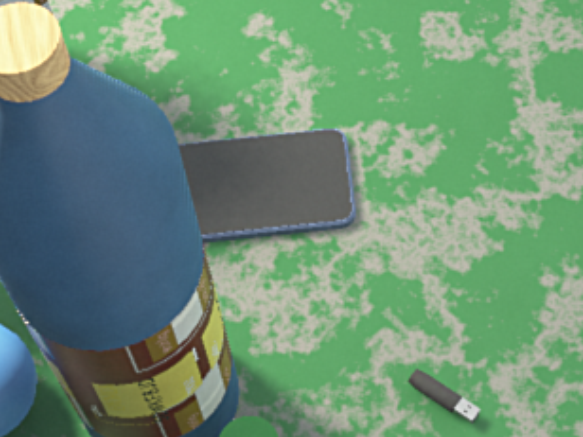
How much distance separates the camera from the phone at (269, 184)?
=> The phone at (269, 184) lies at roughly 0.746 meters from the camera.
Point (0, 405) or point (31, 195): which one is nearer the camera?
=> Weighing point (0, 405) against point (31, 195) for camera distance, the nearer is point (31, 195).
Depth to point (265, 157), please.
=> Measured from the camera, point (265, 157) is 0.756 meters away.
Report the depth value at point (387, 139).
=> In this image, the depth of point (387, 139) is roughly 0.768 meters.
What depth does the camera see point (55, 95) at?
=> Point (55, 95) appears at a camera distance of 0.432 meters.
Please report the distance between the lens and point (366, 229).
=> Measured from the camera, point (366, 229) is 0.735 meters away.
